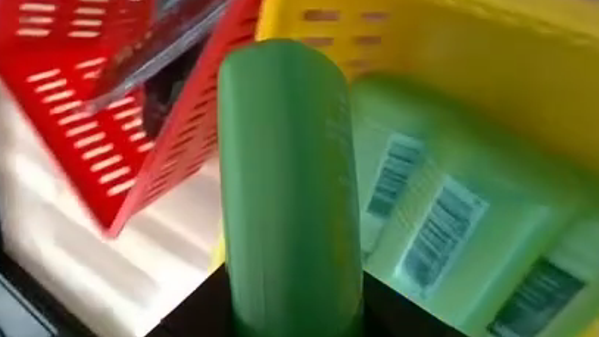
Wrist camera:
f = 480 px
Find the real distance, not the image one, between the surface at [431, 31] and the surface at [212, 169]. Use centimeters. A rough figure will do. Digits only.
11
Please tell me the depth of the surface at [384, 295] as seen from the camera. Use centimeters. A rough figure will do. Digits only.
8
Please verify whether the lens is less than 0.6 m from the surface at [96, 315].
Yep
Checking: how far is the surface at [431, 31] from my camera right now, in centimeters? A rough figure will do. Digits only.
14
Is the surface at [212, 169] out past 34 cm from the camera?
Nope
